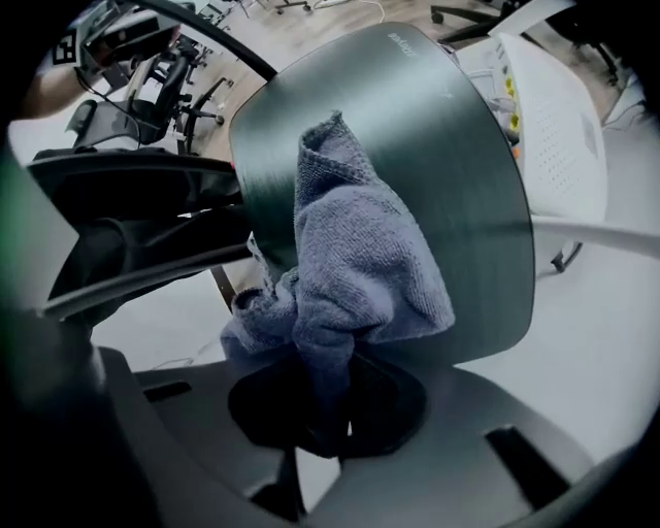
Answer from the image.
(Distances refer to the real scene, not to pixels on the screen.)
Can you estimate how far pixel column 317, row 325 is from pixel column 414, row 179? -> ~9.4 cm
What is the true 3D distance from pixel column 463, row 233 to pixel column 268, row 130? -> ~13.7 cm
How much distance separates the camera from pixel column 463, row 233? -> ~6.5 cm
